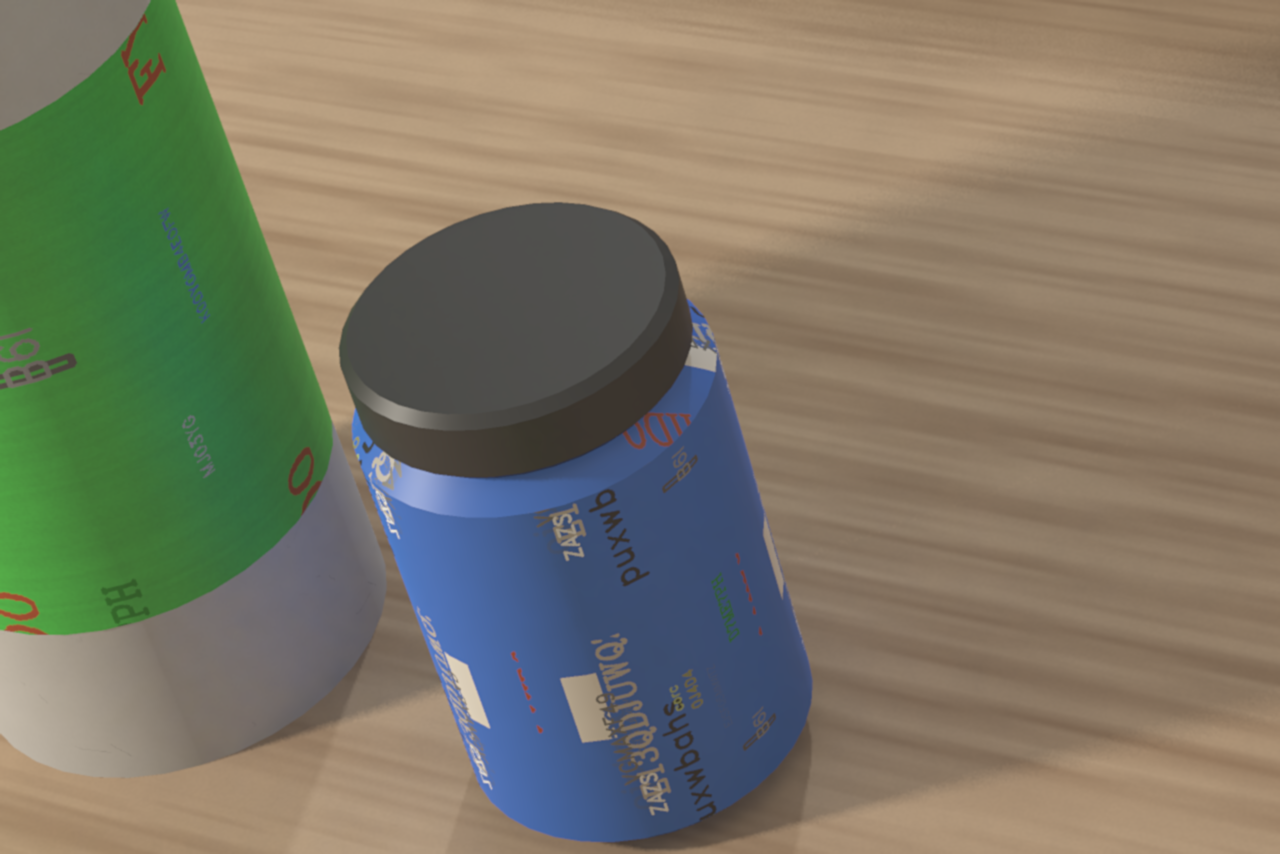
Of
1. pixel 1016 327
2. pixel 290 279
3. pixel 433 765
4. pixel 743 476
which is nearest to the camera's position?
pixel 743 476

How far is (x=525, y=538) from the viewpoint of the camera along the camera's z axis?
2.398ft

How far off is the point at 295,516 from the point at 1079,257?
0.185m

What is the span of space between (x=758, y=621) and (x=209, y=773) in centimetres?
12.9

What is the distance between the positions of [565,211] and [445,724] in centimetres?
12.1

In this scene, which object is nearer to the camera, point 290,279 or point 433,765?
point 433,765

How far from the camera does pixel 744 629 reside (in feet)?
2.508

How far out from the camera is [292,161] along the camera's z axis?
38.90 inches

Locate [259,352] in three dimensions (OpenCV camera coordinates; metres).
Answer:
(-0.073, -0.014, 0.801)

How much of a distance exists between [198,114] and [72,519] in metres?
0.081

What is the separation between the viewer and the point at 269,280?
0.808 m

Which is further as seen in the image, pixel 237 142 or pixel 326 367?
pixel 237 142

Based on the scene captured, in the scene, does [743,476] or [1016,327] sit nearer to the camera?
[743,476]

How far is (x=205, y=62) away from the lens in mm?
1030

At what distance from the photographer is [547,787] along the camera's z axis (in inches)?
30.50

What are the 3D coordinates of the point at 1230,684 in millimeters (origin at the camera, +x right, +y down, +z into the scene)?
(111, 48, 781)

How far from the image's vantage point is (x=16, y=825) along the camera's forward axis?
0.832 meters

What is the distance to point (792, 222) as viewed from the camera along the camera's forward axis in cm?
92.3

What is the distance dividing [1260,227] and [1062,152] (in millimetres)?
56

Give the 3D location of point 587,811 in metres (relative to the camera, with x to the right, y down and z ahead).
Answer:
(-0.010, 0.072, 0.775)

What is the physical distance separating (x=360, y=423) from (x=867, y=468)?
0.456 feet

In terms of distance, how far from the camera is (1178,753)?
77.1 centimetres

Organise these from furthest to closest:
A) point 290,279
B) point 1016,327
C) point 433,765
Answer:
1. point 290,279
2. point 1016,327
3. point 433,765
